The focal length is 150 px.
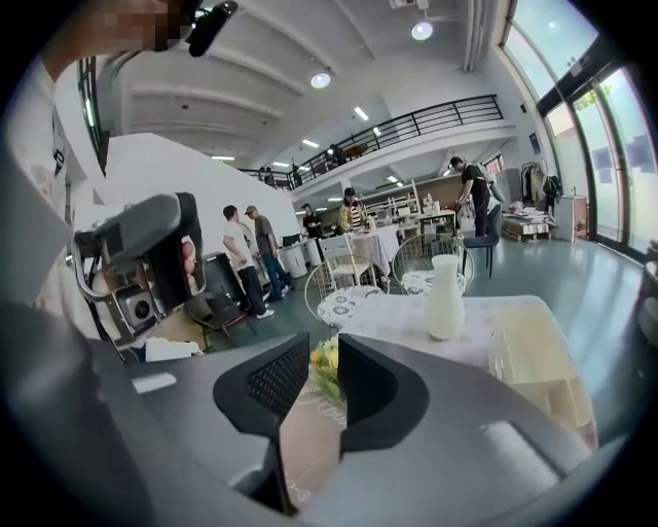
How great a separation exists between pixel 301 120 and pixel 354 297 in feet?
23.244

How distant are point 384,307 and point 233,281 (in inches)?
89.47

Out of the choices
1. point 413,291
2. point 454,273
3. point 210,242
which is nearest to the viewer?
point 454,273

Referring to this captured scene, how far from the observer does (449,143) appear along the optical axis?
284.6 cm

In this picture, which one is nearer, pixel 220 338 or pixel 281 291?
pixel 220 338

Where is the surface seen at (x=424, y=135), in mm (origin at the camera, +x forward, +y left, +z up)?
(3076, -2566, 3284)

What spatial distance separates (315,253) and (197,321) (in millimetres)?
3238

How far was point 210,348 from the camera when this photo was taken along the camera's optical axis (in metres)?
1.483

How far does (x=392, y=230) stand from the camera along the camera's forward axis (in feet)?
6.890

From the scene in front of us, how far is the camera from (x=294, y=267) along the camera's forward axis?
11.549 ft

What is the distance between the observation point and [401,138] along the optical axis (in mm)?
3876

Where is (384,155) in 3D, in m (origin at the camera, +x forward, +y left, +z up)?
(3.967, -1.678, 3.057)

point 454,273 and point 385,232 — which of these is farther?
point 385,232

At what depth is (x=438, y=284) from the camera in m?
0.310

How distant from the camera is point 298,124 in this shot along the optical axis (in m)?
5.086

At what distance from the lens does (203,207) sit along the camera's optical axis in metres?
2.200

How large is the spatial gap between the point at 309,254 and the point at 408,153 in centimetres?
398.1

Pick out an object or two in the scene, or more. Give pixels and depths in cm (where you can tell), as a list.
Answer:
- vase (443, 299): 30.5 cm
- flowers (324, 359)
